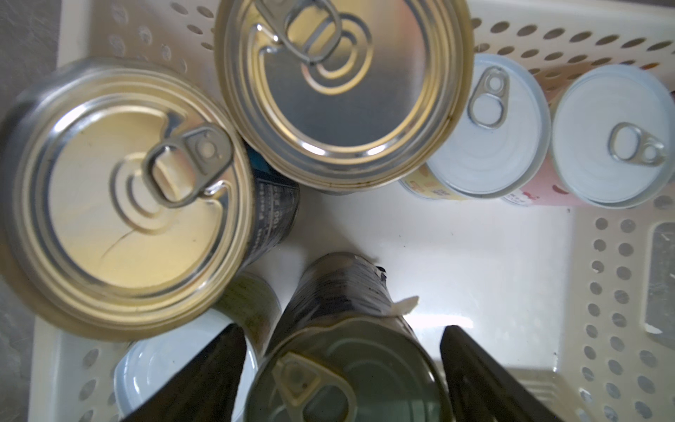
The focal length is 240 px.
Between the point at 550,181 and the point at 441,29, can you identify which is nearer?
the point at 441,29

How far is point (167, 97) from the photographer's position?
7.9 centimetres

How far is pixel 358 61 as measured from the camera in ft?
0.273

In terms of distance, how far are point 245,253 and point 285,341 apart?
0.100 ft

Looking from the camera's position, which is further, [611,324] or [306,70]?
[611,324]

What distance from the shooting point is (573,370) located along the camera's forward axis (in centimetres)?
18.3

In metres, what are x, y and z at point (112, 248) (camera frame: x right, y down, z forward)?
(-0.079, 0.014, 0.082)

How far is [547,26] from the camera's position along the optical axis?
120mm

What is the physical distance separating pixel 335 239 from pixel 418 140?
0.399 feet

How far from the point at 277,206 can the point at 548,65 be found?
179 mm

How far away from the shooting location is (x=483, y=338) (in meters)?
0.196

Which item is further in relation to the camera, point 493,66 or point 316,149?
point 493,66

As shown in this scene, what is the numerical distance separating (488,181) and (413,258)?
3.30 inches

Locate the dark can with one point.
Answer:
(343, 291)

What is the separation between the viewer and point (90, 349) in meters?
0.118

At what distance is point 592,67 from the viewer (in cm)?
14.3

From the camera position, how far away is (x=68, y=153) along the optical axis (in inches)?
3.12

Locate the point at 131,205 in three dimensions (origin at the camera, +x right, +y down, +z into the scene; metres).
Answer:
(-0.072, 0.000, 0.082)
